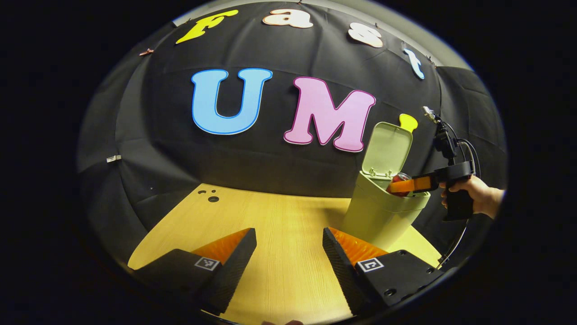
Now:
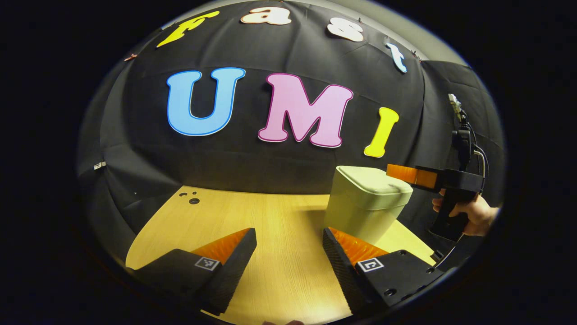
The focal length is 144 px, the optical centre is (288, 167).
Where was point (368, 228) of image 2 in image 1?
[385, 233]
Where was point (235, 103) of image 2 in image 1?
[262, 104]
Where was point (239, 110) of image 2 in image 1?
[265, 111]
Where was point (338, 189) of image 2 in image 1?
[361, 193]
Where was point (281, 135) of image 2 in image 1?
[306, 137]
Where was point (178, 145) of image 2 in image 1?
[200, 143]
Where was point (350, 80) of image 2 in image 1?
[373, 85]
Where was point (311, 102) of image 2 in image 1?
[336, 106]
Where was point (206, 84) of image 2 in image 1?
[233, 84]
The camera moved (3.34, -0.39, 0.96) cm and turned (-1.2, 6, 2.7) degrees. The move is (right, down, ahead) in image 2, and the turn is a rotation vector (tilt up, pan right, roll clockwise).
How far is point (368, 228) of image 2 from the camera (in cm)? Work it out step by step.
Match in image 1: (385, 233)
Lens distortion: too large to triangulate
Estimated depth ≈ 31.1 cm
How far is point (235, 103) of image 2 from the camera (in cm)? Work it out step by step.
Match in image 1: (262, 104)
Lens distortion: too large to triangulate
Estimated depth ≈ 44.2 cm
